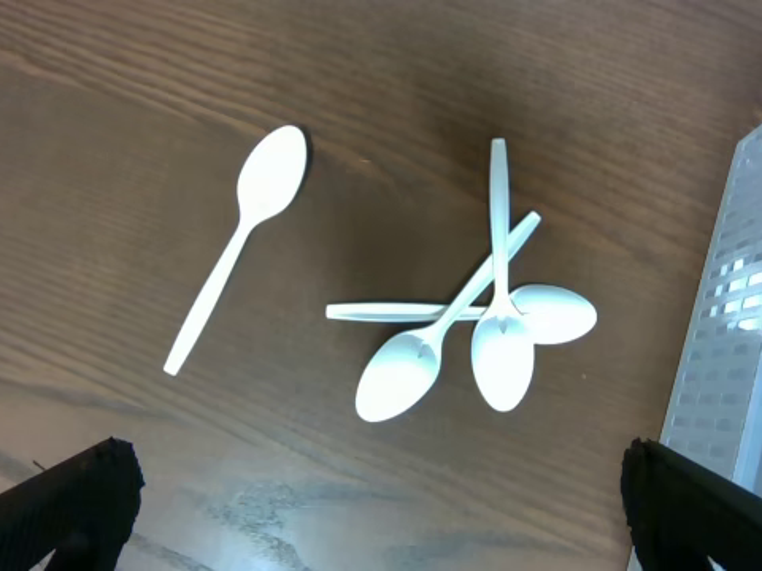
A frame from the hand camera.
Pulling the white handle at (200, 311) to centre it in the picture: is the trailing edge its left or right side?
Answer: left
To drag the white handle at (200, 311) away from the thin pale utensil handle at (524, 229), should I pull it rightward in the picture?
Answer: no
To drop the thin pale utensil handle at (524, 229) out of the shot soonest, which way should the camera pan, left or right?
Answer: left
